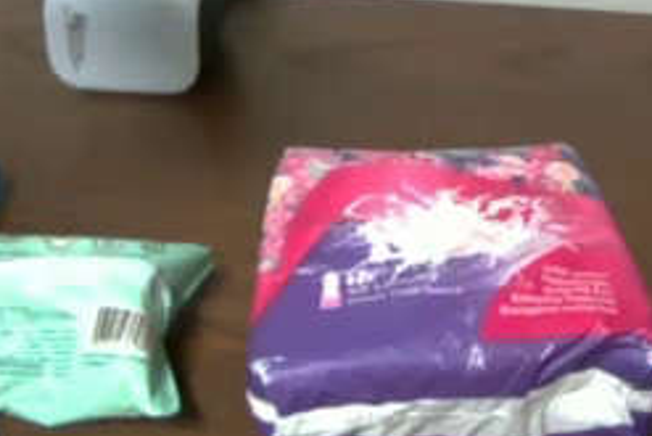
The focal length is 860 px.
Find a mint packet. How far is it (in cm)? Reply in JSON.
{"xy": [30, 310], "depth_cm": 30.0}
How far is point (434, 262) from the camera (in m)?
0.288
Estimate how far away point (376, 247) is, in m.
0.295
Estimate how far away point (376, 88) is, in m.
0.513
